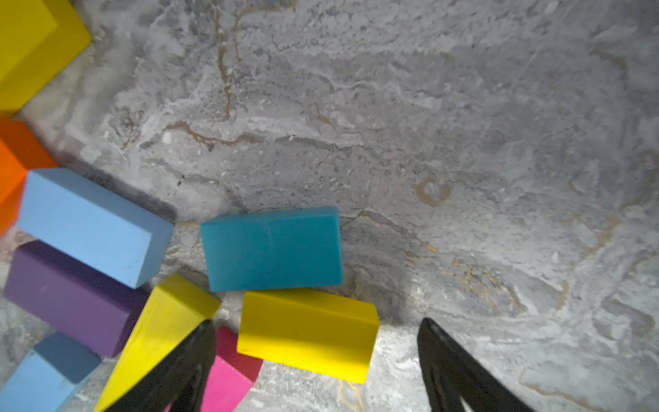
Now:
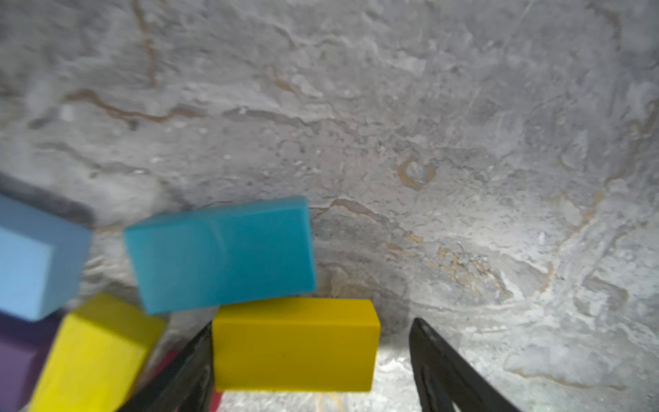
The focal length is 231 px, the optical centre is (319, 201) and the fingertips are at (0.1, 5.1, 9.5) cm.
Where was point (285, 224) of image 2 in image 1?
[320, 228]
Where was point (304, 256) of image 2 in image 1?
[334, 257]
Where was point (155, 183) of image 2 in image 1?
[222, 191]
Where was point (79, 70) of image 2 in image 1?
[178, 108]
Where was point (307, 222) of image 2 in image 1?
[338, 229]
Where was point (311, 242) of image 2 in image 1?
[340, 245]
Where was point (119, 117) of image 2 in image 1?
[201, 142]
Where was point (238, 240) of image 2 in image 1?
[282, 239]
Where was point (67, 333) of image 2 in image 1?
[153, 300]
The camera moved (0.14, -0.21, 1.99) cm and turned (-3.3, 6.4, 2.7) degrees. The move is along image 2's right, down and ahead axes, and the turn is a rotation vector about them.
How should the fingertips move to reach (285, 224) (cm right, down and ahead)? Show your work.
In image 1: (320, 228)
Lens distortion: small
Corrected for the turn = (320, 228) rotated by (3.3, -6.4, -2.7) degrees = (295, 215)
Shift in x = 295 − 285 = 10 px
Pixels from centre = 295 − 319 = -24 px
Depth = (focal length × move right − pixels from centre × move ahead) ÷ shift = (231 × 0.14 − (-24) × 1.99) ÷ 10 = (32.34 − (-47.76)) ÷ 10 = 80.1 ÷ 10 = 8.0 cm
Right of the camera = (x − centre x) × depth ÷ focal length = (285 − 319) × 8.0 ÷ 231 = -1.2 cm
Down from the camera = (y − centre y) × depth ÷ focal length = (224 − 201) × 8.0 ÷ 231 = 0.8 cm
From the fingertips = (right, down, depth) − fingertips = (-1.2, 0.8, 8.0) − (0.1, 5.1, 9.5) = (-1.3, -4.3, -1.5) cm
Between the fingers? no
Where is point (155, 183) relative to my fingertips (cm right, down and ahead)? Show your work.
In image 1: (222, 191)
Lens distortion: small
Corrected for the turn = (222, 191) rotated by (3.3, -6.4, -2.7) degrees = (189, 182)
Shift in x = 189 − 155 = 34 px
Pixels from centre = 189 − 319 = -130 px
Depth = (focal length × move right − pixels from centre × move ahead) ÷ shift = (231 × 0.14 − (-130) × 1.99) ÷ 34 = (32.34 − (-258.7)) ÷ 34 = 291.04 ÷ 34 = 8.6 cm
Right of the camera = (x − centre x) × depth ÷ focal length = (155 − 319) × 8.6 ÷ 231 = -6.1 cm
Down from the camera = (y − centre y) × depth ÷ focal length = (183 − 201) × 8.6 ÷ 231 = -0.7 cm
From the fingertips = (right, down, depth) − fingertips = (-6.1, -0.7, 8.6) − (0.1, 5.1, 9.5) = (-6.2, -5.8, -0.9) cm
Between the fingers? no
